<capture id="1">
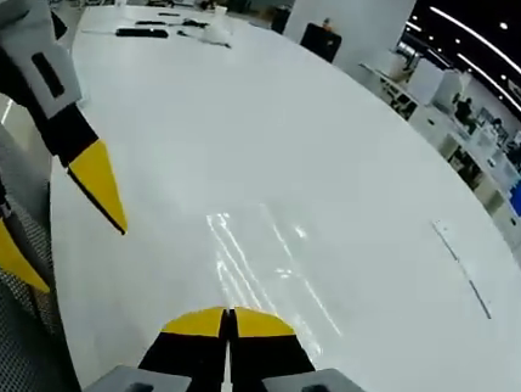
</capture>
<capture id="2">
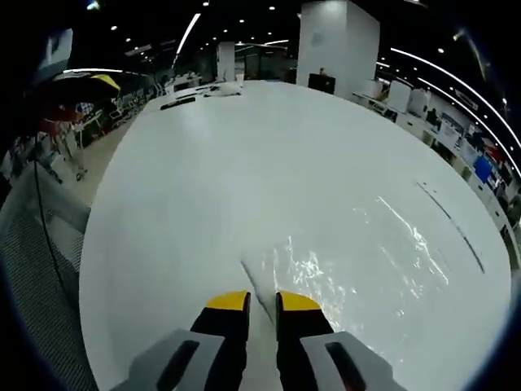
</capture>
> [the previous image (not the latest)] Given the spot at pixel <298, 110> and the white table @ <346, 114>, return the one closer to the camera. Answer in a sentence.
I'd say the spot at pixel <298, 110>.
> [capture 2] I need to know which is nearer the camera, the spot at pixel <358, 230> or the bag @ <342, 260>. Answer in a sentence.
It's the bag @ <342, 260>.
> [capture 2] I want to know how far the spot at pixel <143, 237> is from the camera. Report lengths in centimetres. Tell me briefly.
15.7 centimetres.
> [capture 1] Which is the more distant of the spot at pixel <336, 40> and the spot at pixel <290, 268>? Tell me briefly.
Looks like the spot at pixel <336, 40>.
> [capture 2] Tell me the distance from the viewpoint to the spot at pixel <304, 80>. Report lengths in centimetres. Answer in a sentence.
The camera is 212.1 centimetres from the spot at pixel <304, 80>.
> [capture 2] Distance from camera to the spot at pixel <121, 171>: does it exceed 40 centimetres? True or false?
false
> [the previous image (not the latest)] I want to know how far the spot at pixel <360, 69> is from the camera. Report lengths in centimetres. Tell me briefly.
241.9 centimetres.
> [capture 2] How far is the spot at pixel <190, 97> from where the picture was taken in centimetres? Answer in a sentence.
It's about 71.3 centimetres away.
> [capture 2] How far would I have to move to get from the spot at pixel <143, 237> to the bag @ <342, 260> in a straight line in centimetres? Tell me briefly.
Straight line: 20.9 centimetres.
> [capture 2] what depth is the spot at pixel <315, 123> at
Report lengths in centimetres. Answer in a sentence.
That's 40.6 centimetres.
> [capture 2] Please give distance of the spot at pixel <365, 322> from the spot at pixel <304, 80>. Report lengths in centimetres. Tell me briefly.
Around 299.6 centimetres, point to point.
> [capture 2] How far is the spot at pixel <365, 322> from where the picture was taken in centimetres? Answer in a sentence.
The depth is 10.1 centimetres.
